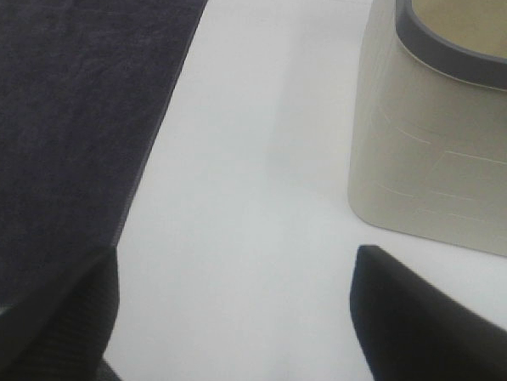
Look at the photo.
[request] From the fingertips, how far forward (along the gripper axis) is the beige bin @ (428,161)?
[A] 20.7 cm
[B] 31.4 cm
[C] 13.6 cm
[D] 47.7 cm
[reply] [A]
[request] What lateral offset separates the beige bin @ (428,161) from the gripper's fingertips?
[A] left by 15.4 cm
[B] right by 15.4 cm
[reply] [B]
